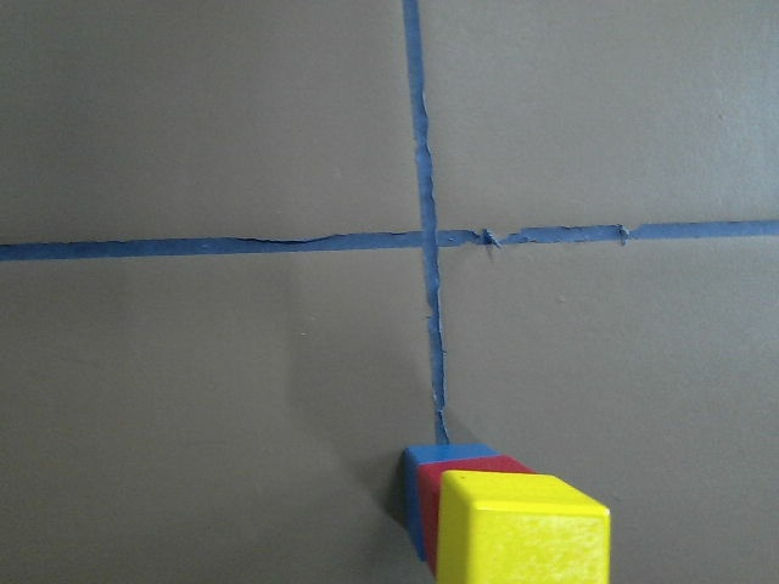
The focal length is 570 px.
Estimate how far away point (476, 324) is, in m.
0.35
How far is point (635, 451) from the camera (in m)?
0.35
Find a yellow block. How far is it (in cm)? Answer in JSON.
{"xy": [509, 528], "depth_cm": 19.6}
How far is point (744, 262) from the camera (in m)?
0.37
